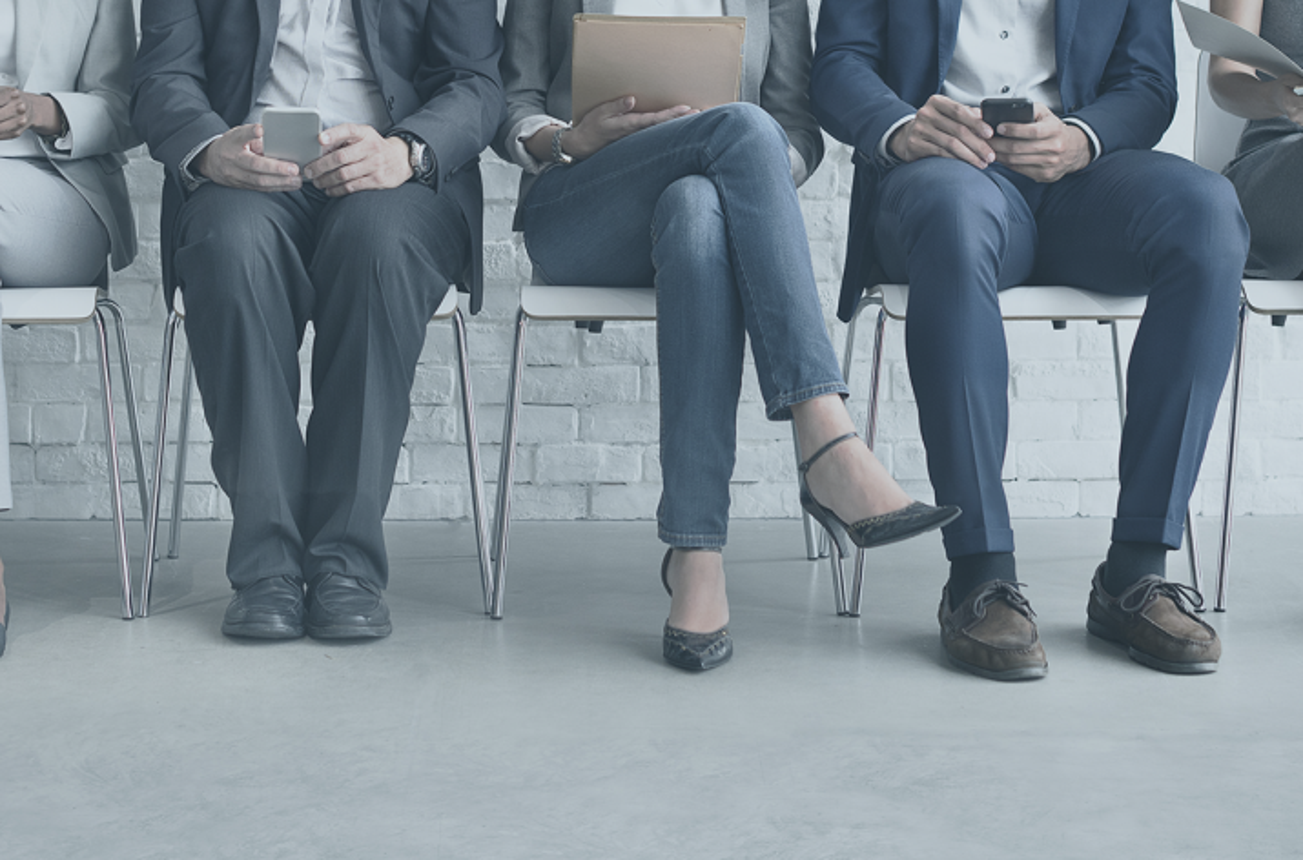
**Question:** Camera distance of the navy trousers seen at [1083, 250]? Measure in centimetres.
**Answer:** around 247 centimetres

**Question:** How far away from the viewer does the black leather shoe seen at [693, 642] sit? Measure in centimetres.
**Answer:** around 227 centimetres

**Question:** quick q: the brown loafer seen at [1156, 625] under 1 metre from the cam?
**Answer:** no

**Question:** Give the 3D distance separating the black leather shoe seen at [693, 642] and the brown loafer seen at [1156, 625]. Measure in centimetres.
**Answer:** around 56 centimetres

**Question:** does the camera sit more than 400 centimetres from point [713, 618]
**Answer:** no

